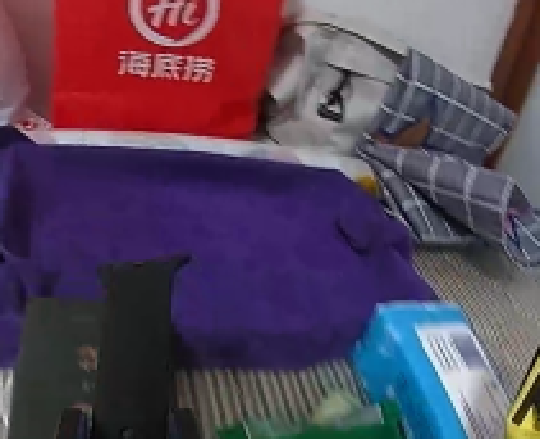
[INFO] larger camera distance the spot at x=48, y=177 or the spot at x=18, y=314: The spot at x=48, y=177
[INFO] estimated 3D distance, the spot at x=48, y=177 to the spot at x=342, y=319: 10.5 in
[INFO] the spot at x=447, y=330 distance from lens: 12.6 in
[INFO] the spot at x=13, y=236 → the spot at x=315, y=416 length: 9.5 in
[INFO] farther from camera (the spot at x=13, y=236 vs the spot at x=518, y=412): The spot at x=13, y=236
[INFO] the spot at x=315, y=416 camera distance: 10.9 in
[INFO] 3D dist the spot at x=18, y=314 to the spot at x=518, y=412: 10.4 in
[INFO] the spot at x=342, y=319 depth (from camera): 12.7 in
